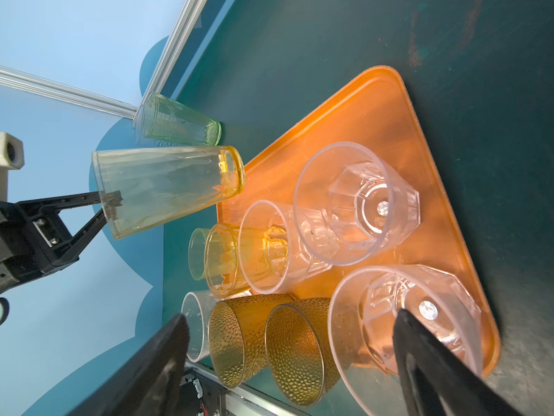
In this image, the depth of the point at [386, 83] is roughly 0.235 m.
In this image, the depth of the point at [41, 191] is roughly 0.657 m.
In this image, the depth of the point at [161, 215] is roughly 0.242 m.
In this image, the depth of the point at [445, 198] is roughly 0.187 m.
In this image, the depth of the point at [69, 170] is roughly 0.703 m.
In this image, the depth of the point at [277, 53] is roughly 0.382 m.
